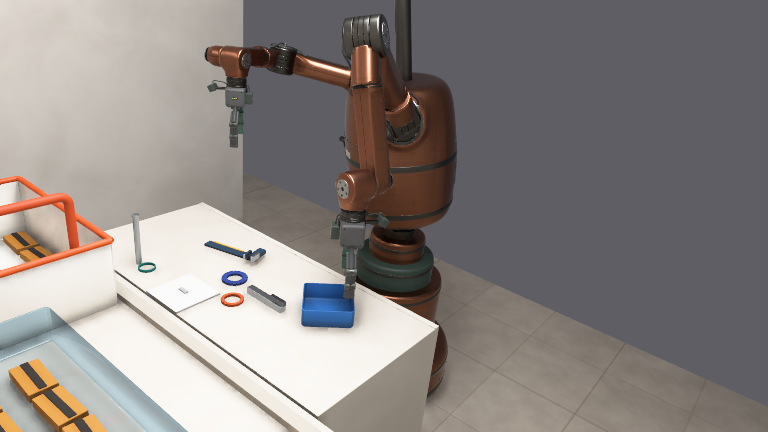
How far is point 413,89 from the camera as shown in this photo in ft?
5.83

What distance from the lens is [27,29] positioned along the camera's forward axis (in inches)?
88.62

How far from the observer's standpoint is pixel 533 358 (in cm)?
257.0

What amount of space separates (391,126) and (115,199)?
176.0 centimetres

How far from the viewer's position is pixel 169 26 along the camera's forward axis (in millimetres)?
2713

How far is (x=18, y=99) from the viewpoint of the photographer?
2309 millimetres

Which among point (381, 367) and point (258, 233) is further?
point (258, 233)

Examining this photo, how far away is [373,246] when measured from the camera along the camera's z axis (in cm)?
210.5

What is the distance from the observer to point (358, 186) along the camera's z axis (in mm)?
1327

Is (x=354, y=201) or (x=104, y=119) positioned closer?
(x=354, y=201)

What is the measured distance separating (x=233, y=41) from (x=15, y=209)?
208.8 cm

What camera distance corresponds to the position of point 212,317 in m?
1.40

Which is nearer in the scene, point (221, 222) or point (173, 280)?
point (173, 280)

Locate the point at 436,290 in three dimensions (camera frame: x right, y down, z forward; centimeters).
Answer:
(19.6, 27.8, 213.3)

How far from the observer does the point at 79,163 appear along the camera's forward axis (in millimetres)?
2593

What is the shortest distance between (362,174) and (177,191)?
2.02 meters

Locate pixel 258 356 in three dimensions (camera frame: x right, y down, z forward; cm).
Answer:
(-28.3, 31.7, 128.9)

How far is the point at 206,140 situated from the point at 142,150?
0.37 m

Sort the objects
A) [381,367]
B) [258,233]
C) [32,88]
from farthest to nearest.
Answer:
[32,88] → [258,233] → [381,367]

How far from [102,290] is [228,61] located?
79.3 cm

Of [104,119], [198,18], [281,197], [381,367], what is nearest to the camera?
[381,367]

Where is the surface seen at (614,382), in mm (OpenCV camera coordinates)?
(1000, 722, 2476)

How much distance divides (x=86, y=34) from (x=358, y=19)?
5.453 feet
